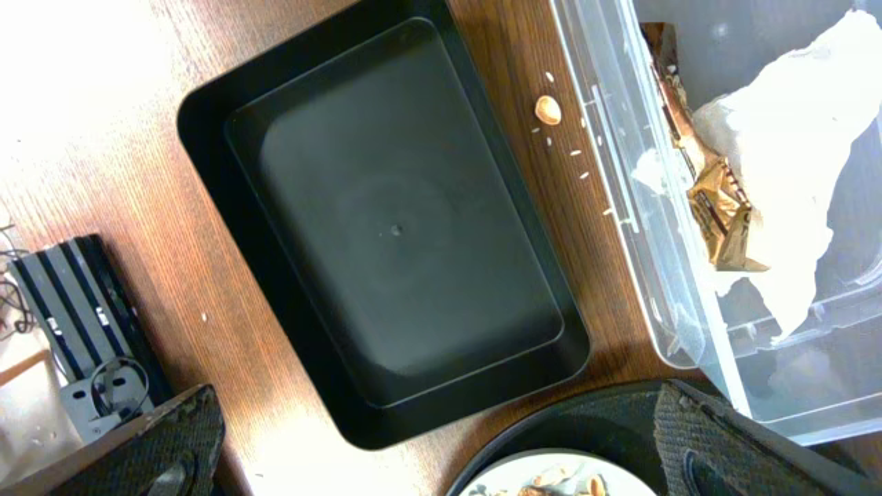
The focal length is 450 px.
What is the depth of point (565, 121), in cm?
30.4
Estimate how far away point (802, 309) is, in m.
0.289
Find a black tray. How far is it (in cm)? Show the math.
Position in the image: (341, 137)
Opposite edges: (297, 36), (465, 414)
Size in pixels = sqrt((465 - 297)^2 + (414 - 36)^2) = 414 px
Real size ≈ 27.5 cm
Depth = focal length * real size / size in pixels = 450 * 27.5 / 414 = 29.9 cm
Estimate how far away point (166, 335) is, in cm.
35.4
